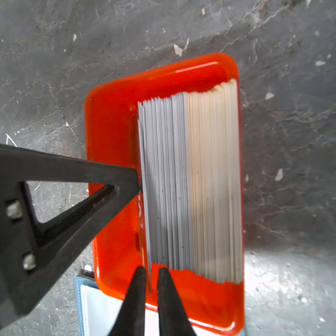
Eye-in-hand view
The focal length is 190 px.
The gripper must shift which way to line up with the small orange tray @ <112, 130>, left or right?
Left

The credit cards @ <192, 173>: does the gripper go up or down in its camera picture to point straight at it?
Up

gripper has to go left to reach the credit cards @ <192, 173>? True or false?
False

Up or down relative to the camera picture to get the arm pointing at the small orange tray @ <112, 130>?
Up

